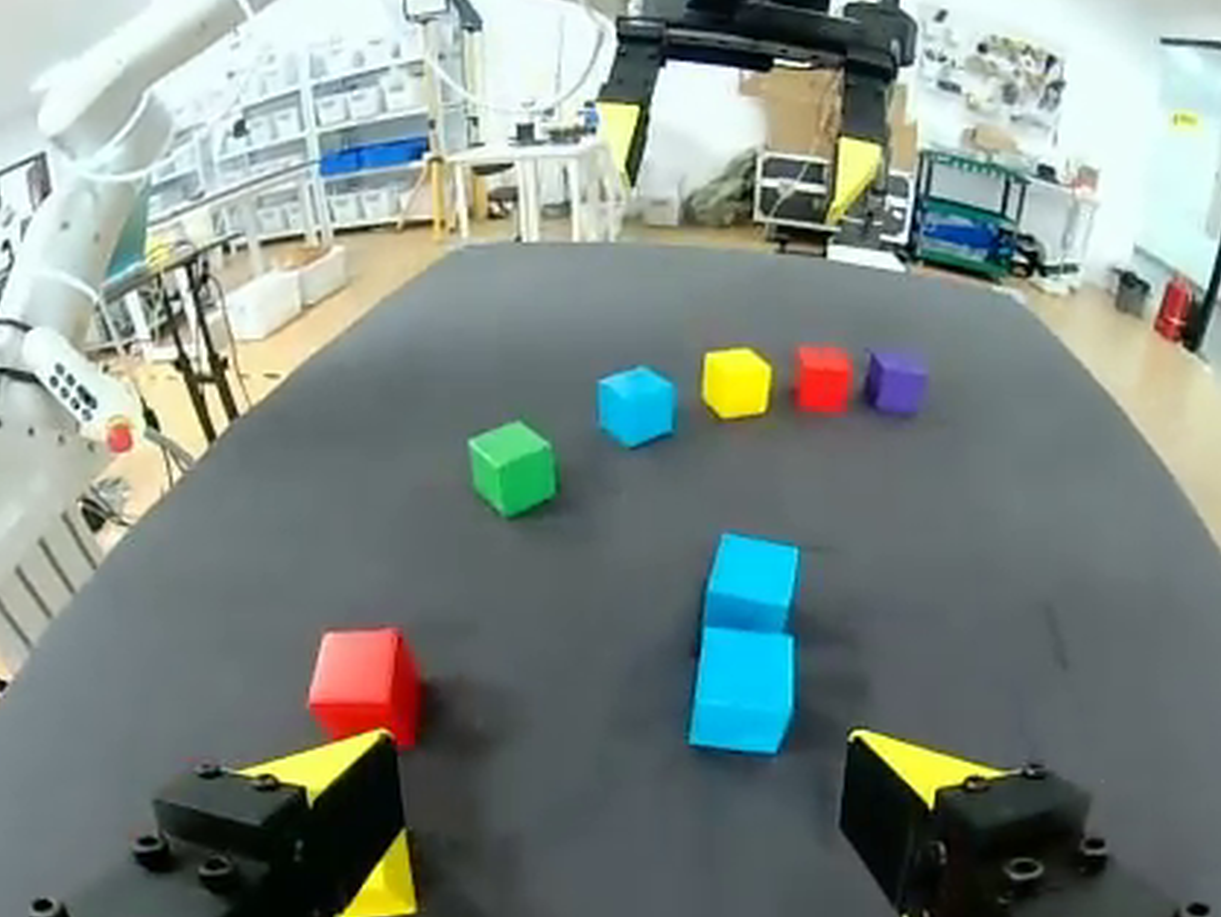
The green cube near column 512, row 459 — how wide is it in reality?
1.6 in
